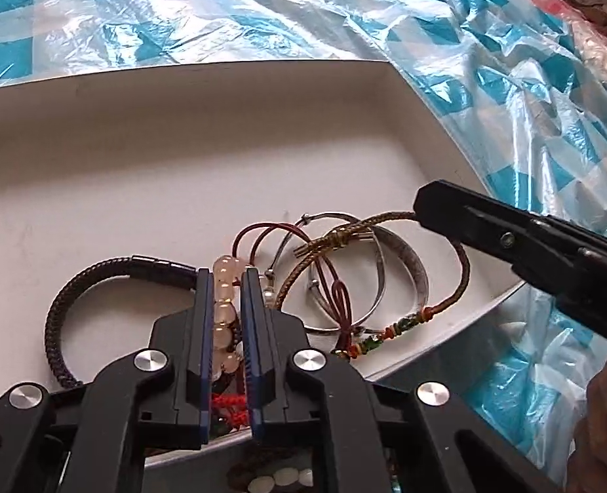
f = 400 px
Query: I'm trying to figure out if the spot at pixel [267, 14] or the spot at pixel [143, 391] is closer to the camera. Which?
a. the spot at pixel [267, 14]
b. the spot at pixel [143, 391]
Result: b
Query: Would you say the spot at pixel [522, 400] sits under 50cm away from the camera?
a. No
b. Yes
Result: b
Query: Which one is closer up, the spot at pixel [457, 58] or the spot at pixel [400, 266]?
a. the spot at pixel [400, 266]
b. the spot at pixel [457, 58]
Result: a
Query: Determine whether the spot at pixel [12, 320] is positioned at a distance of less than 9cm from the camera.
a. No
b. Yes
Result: a
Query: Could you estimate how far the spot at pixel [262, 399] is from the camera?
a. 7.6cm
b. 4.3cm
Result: a
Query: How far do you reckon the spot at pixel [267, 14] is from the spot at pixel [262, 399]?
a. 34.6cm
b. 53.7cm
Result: a
